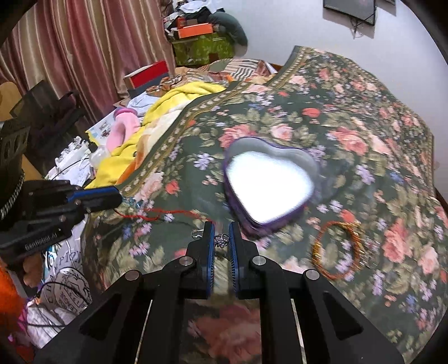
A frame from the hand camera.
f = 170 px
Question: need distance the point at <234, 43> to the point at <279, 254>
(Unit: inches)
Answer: 74.2

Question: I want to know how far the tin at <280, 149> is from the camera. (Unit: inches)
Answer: 7.2

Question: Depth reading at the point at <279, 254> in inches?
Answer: 5.7

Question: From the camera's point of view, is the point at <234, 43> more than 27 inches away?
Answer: Yes

